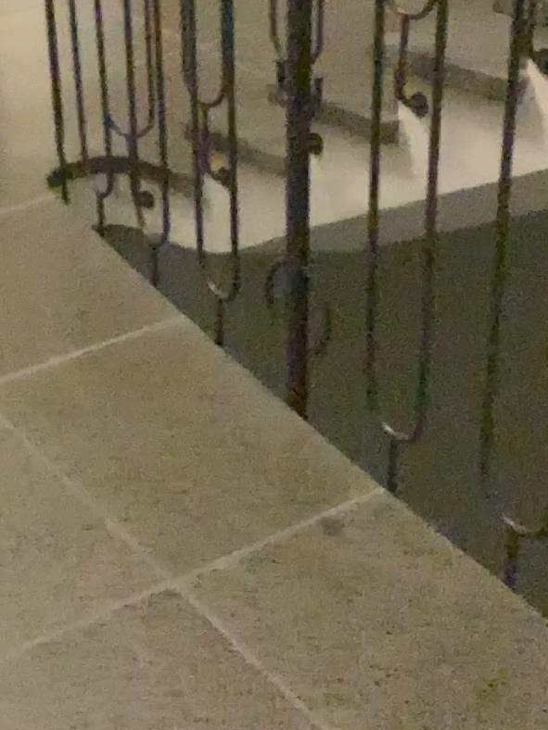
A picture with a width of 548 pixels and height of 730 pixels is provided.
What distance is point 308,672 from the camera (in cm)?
206

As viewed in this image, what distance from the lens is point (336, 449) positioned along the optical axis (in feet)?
8.04

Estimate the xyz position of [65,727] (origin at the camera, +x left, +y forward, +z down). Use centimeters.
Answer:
(27, 196, 47)

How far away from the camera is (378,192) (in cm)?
266

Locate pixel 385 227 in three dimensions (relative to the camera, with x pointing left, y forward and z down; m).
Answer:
(-0.19, 2.51, -0.23)

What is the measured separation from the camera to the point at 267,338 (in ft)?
9.24

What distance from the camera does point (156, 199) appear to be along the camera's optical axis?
3357 mm

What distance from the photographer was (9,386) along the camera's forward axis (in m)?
2.70

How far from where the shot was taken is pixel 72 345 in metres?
2.82

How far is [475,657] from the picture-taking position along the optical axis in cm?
207

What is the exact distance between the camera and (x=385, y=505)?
2.35 metres
